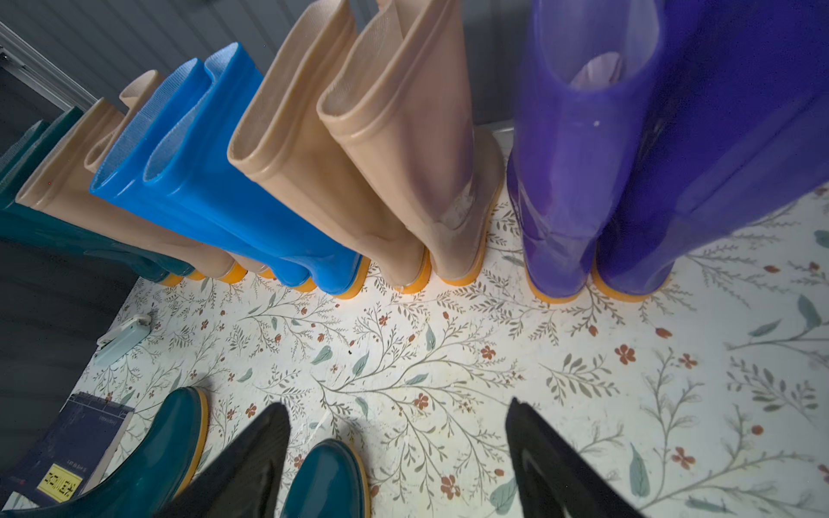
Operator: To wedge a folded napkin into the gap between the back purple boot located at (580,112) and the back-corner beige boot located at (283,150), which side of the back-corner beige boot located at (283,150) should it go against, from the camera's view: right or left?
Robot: right
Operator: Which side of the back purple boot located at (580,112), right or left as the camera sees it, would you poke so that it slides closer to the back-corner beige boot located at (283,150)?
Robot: right
